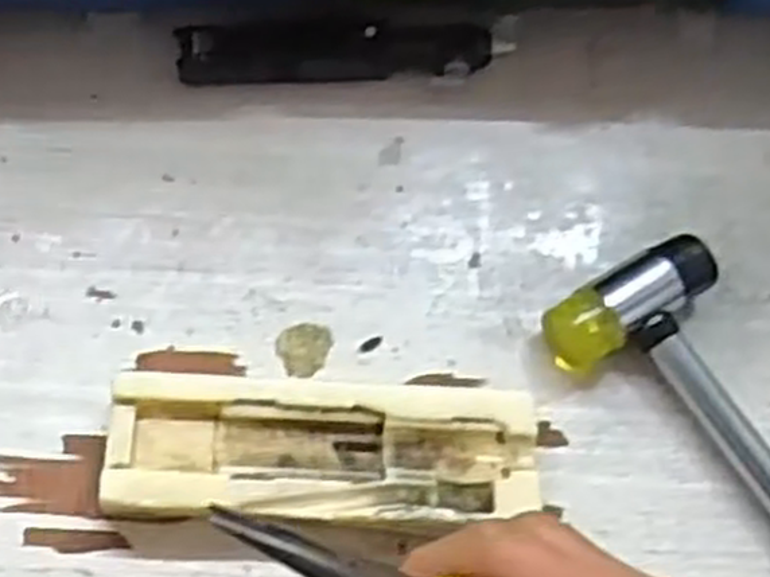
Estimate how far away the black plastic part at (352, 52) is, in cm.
40.0
